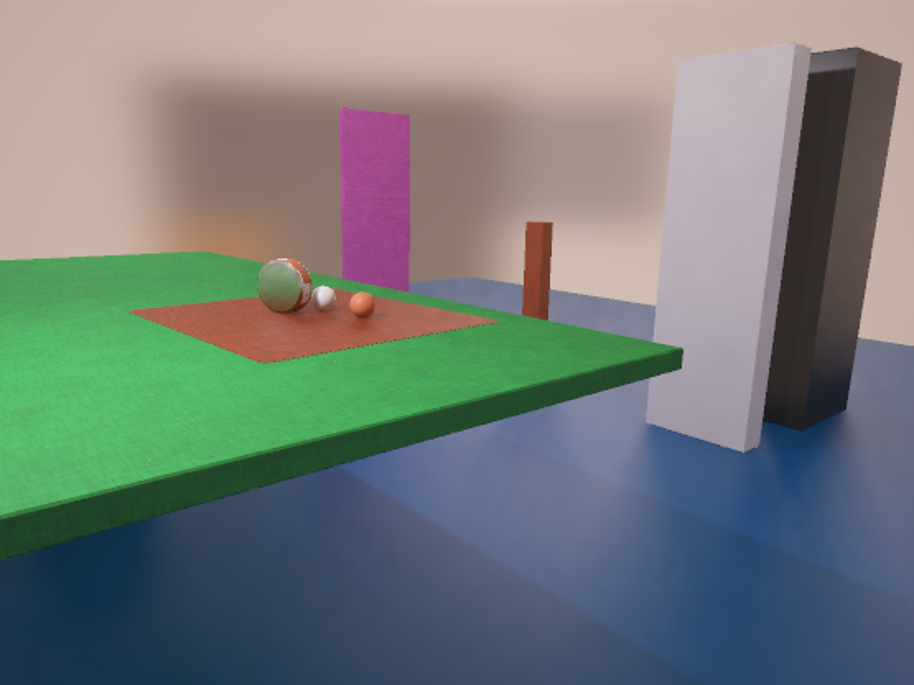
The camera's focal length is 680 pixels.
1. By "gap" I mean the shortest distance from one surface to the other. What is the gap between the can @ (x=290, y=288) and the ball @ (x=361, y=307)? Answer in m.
0.07
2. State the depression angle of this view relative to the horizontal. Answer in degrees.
13
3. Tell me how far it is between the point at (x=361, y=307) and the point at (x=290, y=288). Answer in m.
0.12
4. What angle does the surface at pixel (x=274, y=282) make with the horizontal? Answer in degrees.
90
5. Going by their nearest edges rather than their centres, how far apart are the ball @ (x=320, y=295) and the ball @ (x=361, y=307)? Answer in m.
0.05
